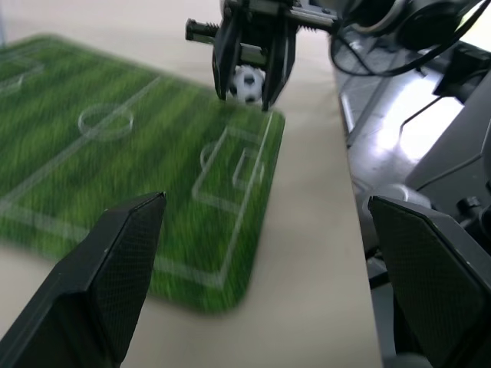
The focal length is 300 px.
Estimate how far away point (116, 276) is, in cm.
6.5
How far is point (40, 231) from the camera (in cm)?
13.9
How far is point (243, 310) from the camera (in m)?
0.136
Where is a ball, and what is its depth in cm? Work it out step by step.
Pixel: (246, 88)
Edges: (243, 101), (252, 67)
Apparent span = sqrt((252 - 243)^2 + (101 - 67)^2) = 35 px
Real span ≈ 2.8 cm
Depth = focal length * real span / apparent span = 300 * 2.8 / 35 = 24.0 cm
